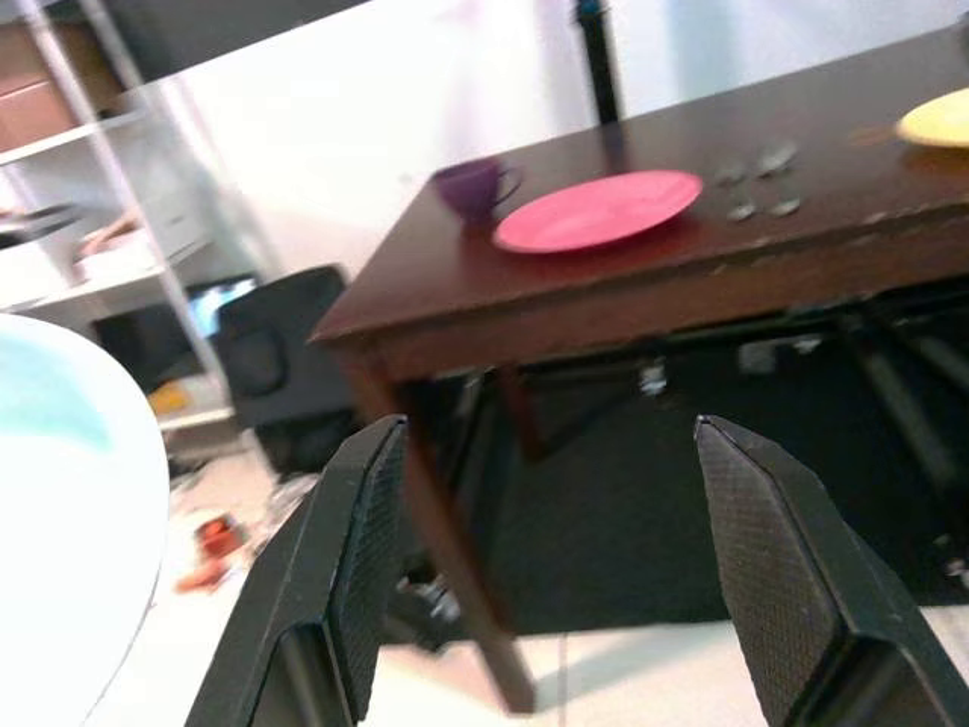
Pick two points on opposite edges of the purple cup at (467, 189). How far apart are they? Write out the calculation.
True size ≈ 8.1 cm
Edges: (451, 209), (495, 159)
Size in the image = √((495 - 451)² + (209 - 159)²) = 67 px
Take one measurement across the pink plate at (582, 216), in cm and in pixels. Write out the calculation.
True size ≈ 20.5 cm
Edges: (496, 239), (701, 185)
Size in the image = √((701 - 496)² + (239 - 185)²) = 212 px
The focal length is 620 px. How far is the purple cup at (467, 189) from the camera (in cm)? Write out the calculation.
Distance from the camera = focal length × true size / size in the image = 620 × 8.1 / 67 = 75.0 cm
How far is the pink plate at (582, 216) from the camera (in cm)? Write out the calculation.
Distance from the camera = focal length × true size / size in the image = 620 × 20.5 / 212 = 60.0 cm
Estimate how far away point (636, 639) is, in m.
0.905
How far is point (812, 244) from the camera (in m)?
0.480
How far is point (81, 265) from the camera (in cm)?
136.3
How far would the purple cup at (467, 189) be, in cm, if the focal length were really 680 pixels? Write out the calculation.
Distance from the camera = focal length × true size / size in the image = 680 × 8.1 / 67 = 82.2 cm
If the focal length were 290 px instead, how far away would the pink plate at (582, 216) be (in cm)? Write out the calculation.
Distance from the camera = focal length × true size / size in the image = 290 × 20.5 / 212 = 28.0 cm
